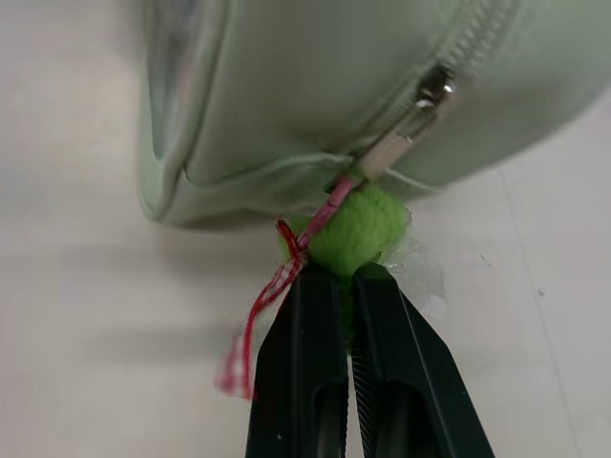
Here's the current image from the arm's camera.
How far into the scene is the green plush keychain seen at x=357, y=229, counting from the camera?
=> About 8.1 cm from the camera.
Tell me how far it is between the point at x=71, y=172 and the green plush keychain seen at x=357, y=229.
=> I get 13.1 cm.
distance from camera to the point at x=375, y=170?
=> Roughly 8.4 cm from the viewpoint.
What's the range from the camera to the point at x=195, y=191?
=> Roughly 11.1 cm from the viewpoint.
Distance from the point at x=452, y=109 to the point at x=375, y=170?
=> Looks like 2.0 cm.
Give me the range from the camera to the point at x=81, y=173.
=> About 15.5 cm.
